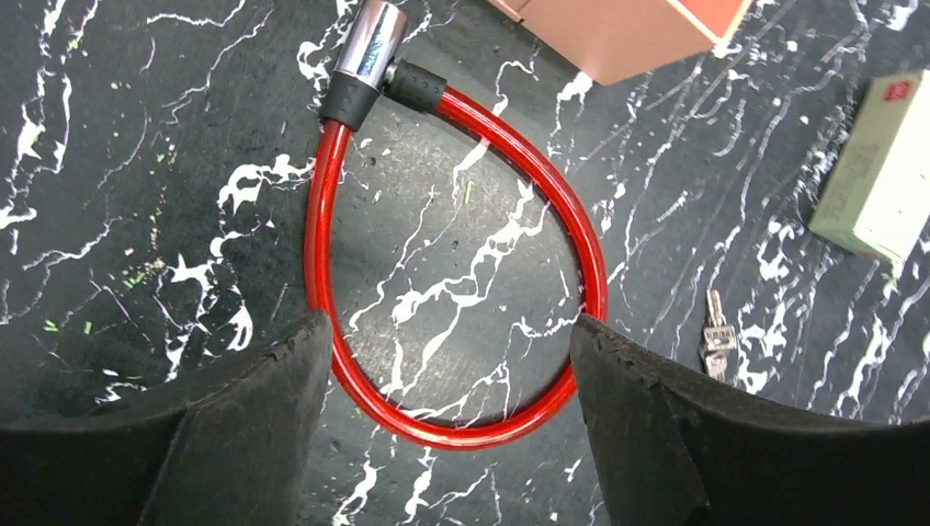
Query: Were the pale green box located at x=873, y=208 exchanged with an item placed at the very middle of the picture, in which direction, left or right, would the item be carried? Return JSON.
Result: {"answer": "right"}
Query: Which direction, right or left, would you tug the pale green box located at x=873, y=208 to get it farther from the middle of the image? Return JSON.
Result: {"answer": "right"}
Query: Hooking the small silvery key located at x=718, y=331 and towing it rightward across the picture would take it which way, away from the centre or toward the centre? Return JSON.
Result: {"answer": "away from the centre"}
